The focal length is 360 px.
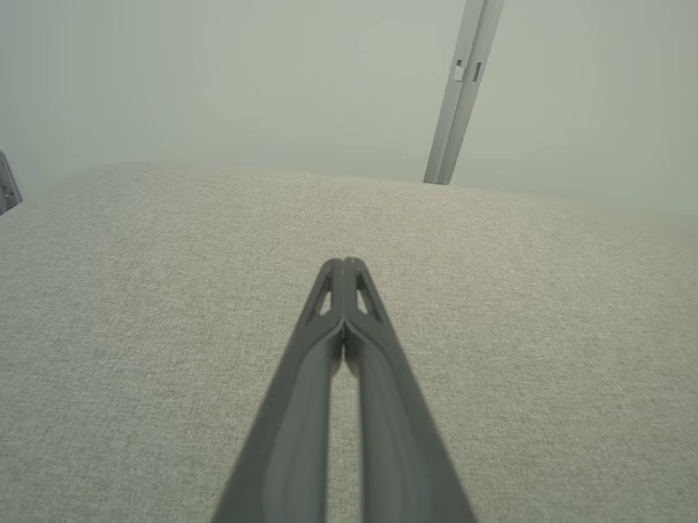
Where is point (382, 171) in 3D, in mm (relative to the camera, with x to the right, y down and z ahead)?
(74, -202, 794)

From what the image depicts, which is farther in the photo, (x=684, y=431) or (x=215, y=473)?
(x=684, y=431)

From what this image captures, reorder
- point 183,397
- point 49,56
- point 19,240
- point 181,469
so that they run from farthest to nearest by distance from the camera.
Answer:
1. point 49,56
2. point 19,240
3. point 183,397
4. point 181,469

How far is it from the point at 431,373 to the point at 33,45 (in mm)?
909

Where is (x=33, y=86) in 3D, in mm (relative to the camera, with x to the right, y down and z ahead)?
(-643, -357, 658)

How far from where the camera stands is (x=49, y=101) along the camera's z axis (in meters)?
0.677

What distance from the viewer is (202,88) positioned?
680mm

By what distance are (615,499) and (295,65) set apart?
0.732 metres

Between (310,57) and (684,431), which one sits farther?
(310,57)

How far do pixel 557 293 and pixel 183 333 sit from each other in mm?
293

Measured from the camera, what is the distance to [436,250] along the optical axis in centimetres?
33.4

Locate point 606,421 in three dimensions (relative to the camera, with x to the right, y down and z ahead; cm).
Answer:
(15.6, 9.7, 22.0)

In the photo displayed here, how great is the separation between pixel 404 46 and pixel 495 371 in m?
0.629

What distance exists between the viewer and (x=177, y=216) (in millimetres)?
337

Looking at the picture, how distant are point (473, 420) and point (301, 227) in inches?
8.45

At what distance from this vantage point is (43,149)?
73.5cm

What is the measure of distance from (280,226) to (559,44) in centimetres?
68.0

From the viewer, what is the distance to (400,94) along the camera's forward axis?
700mm

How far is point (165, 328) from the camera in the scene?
0.228 metres

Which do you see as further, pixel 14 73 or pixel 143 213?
pixel 14 73

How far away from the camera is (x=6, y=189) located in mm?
778

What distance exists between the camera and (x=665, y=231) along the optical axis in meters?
0.449

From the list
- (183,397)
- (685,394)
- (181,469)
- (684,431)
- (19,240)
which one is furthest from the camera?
(19,240)
